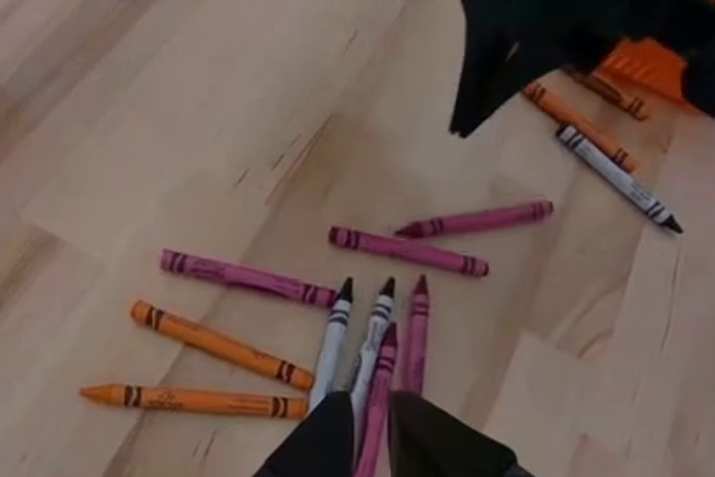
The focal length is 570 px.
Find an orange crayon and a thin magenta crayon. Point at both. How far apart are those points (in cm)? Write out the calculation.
Orange crayon: pixel (198, 335), depth ~ 24.4 cm
Thin magenta crayon: pixel (388, 349), depth ~ 26.3 cm
Gap in the image plane ~ 8.4 cm
Depth gap = 26.3 - 24.4 = 1.9 cm
Distance = sqrt(gap in the image plane**2 + depth gap**2) = sqrt(8.4**2 + 1.9**2) = 8.6 cm
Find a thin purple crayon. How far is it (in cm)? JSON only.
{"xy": [524, 213], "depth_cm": 30.5}
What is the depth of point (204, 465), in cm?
23.5
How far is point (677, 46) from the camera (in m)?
0.193
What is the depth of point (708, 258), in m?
0.327
